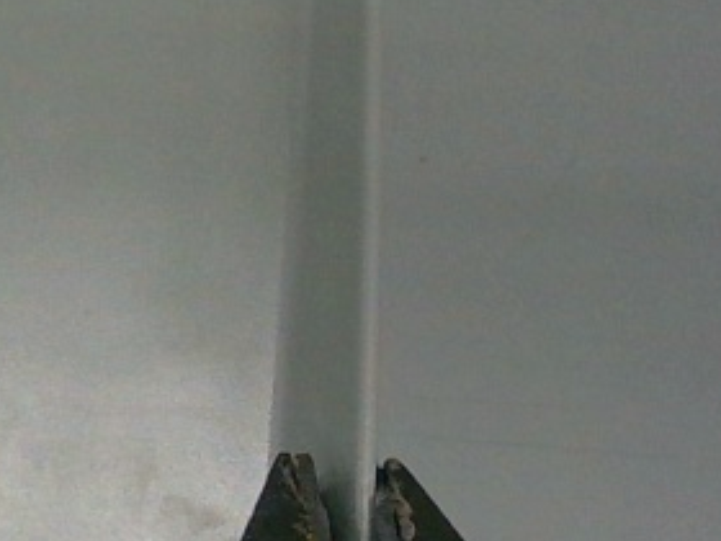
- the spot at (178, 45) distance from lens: 5.3 in
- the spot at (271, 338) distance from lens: 4.5 in
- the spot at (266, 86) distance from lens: 5.2 in
